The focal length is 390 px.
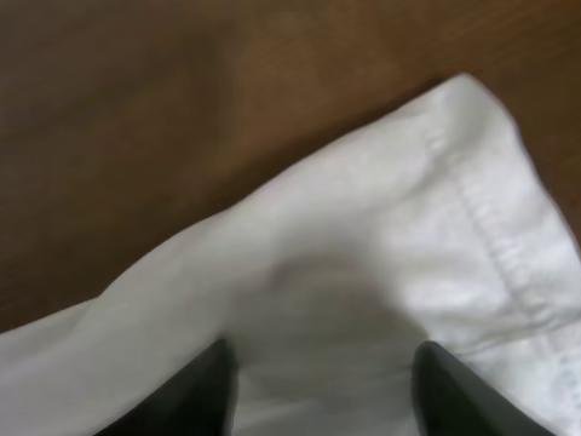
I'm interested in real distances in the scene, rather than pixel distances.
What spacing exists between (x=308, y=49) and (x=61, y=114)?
0.08m

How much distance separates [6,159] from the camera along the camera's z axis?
0.14 metres

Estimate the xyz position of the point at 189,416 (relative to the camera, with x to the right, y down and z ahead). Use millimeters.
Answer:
(-17, 33, 67)

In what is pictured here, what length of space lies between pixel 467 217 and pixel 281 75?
69 millimetres

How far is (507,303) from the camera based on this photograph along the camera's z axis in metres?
0.09

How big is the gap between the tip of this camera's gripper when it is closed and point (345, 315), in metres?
0.01

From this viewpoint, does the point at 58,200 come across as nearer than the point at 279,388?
No

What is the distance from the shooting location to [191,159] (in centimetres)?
12.1

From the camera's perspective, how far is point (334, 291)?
10.2cm

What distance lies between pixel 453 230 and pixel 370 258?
0.02 meters

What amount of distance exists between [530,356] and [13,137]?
168 millimetres

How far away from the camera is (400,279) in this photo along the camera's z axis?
99mm

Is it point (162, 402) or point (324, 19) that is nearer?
point (162, 402)

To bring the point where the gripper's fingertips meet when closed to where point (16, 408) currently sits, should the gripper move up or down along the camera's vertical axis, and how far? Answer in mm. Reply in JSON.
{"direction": "down", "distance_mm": 19}

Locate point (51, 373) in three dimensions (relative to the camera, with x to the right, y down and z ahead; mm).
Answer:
(-67, 44, 116)

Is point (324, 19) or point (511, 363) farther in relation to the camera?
point (324, 19)

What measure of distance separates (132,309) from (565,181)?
0.403 ft

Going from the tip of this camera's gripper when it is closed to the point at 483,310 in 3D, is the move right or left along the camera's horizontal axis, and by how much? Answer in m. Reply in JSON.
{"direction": "right", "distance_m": 0.040}

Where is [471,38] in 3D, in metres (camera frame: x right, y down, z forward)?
(0.053, -0.053, 0.110)

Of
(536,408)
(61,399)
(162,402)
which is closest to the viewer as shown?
(162,402)

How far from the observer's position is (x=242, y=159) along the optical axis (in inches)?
4.64

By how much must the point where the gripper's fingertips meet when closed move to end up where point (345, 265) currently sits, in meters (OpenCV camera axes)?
(0.006, -0.022, 0.007)

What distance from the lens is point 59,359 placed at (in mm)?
116

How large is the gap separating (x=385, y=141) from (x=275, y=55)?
0.05 m

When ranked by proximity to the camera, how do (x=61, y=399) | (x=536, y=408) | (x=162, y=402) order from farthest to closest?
(x=61, y=399) → (x=536, y=408) → (x=162, y=402)

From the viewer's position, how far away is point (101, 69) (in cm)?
13.5

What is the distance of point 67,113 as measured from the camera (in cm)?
13.4
